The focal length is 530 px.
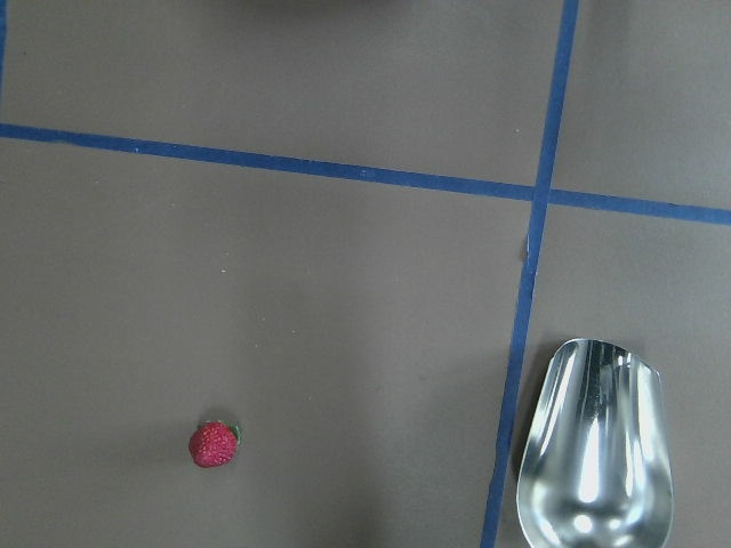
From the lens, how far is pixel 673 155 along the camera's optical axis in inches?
13.99

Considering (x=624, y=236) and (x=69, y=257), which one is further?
(x=69, y=257)

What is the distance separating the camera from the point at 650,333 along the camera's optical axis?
1.189 feet

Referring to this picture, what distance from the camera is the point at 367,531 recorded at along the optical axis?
0.382 m

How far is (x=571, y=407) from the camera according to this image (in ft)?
1.170

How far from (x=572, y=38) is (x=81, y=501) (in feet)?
1.589

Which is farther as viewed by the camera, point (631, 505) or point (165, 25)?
point (165, 25)

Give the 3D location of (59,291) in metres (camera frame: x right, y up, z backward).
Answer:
(-0.225, -0.014, -0.387)

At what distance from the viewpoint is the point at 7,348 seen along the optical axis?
1.287ft

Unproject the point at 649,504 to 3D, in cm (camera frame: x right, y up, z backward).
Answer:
(18.4, -15.1, -34.3)

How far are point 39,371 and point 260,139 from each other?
23.8cm

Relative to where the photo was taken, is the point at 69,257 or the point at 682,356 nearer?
the point at 682,356

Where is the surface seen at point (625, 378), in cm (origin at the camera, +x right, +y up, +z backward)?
(17.3, -7.1, -35.3)

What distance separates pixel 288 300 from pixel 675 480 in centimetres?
29.9

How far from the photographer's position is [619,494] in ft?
1.141

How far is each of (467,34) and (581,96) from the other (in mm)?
88

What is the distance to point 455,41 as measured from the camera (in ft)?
1.182

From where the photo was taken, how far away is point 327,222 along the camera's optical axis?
372mm

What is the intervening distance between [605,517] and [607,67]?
11.82 inches

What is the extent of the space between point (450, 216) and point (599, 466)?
0.195 metres

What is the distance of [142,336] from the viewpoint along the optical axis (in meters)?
0.385
